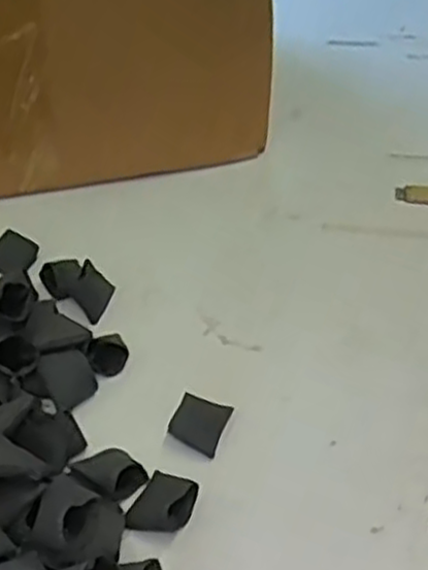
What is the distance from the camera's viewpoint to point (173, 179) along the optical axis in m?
0.739

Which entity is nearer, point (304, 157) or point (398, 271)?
point (398, 271)

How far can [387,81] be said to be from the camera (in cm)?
86.3

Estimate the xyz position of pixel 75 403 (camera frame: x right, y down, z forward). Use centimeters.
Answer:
(-9.6, 8.3, 54.7)

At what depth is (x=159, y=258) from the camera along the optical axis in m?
0.642

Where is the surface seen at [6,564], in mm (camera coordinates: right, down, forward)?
(-110, 147, 402)

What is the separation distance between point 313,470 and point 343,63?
19.48 inches

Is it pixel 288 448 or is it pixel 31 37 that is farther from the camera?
pixel 31 37

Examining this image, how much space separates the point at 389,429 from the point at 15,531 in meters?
0.248

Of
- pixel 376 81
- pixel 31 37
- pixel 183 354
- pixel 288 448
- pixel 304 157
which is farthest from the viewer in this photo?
pixel 376 81

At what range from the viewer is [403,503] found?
1.548 ft

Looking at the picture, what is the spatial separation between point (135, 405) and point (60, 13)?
0.398 m

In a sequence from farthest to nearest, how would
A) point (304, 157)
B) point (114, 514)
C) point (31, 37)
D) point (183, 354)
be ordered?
1. point (304, 157)
2. point (31, 37)
3. point (183, 354)
4. point (114, 514)

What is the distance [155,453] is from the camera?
508 millimetres

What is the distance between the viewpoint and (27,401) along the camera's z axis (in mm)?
499

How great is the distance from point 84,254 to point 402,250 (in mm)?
257

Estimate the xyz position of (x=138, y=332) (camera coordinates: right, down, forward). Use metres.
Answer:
(-0.056, 0.036, 0.591)

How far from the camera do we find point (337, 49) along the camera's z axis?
0.880 meters

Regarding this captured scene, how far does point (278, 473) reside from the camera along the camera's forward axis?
498mm

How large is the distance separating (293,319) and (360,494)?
157 mm

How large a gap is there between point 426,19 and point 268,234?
391 mm

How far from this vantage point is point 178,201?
701 mm

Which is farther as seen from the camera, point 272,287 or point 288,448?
point 272,287
